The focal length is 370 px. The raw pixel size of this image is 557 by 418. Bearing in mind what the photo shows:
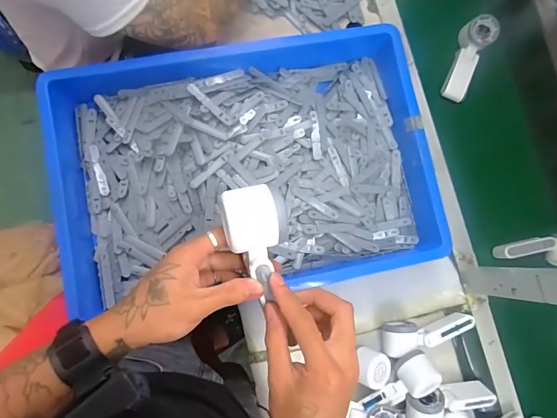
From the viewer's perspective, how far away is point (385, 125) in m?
0.688

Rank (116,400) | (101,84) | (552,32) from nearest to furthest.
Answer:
(116,400), (101,84), (552,32)

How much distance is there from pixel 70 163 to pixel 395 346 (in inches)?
24.32

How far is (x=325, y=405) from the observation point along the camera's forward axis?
0.298 metres

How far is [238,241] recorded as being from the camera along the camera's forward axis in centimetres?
33.4

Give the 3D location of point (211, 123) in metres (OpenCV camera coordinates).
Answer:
(-0.113, -0.145, 0.633)

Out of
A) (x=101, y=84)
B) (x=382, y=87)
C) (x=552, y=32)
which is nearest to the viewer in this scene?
(x=101, y=84)

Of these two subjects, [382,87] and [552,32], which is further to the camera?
[552,32]

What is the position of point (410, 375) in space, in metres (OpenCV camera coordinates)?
(0.210, 0.264, 0.594)

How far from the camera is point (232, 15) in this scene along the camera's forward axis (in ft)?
2.141

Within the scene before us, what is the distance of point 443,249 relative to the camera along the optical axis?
60.9 centimetres

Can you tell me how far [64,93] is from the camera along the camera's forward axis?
0.607 m

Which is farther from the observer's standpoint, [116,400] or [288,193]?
[288,193]

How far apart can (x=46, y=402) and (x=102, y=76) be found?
49.8 cm

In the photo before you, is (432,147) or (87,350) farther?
(432,147)

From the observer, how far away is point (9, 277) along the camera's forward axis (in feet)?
3.885

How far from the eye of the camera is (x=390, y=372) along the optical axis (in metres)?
0.621

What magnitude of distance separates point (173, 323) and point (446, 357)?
22.29 inches

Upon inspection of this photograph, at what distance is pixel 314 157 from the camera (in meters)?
0.665

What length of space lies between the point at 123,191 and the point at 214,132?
0.184 m

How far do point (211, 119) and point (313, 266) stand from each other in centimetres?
30.3

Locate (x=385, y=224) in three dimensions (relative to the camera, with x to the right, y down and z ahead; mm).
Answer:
(190, 27, 666)

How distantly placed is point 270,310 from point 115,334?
137 mm
